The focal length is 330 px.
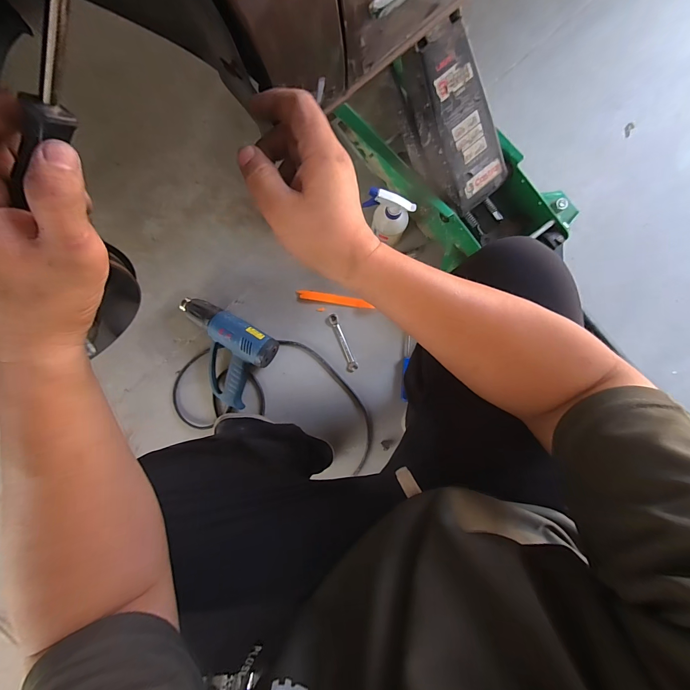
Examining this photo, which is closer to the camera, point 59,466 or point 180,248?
point 59,466

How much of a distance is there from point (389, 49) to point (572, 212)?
0.559 m

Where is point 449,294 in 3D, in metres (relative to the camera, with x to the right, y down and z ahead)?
(0.086, -0.042, 0.274)

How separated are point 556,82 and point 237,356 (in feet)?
3.316

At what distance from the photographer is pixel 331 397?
806 mm

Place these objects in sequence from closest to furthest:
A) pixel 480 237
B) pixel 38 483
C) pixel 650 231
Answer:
1. pixel 38 483
2. pixel 480 237
3. pixel 650 231

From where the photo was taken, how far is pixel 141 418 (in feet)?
2.680

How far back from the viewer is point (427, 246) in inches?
31.29

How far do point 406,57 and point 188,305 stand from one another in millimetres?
622

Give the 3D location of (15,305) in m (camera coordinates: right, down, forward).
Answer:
(-0.179, -0.022, 0.180)

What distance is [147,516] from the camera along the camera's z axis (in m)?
0.279

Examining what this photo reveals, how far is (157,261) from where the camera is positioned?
799mm

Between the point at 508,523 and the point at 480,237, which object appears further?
the point at 480,237

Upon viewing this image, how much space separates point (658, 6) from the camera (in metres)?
0.814

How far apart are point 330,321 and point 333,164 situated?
0.553 metres

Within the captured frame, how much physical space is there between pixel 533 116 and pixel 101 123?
101.7 centimetres

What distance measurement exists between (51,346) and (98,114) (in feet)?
2.760

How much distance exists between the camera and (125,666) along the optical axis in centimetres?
21.6

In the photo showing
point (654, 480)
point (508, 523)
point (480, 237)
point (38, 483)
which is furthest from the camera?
point (480, 237)

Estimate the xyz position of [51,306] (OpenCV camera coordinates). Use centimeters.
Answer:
(-16.6, -2.2, 18.7)

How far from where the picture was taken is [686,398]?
2.602 ft

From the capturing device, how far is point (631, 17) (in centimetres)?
81.1

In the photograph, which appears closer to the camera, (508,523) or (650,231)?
(508,523)
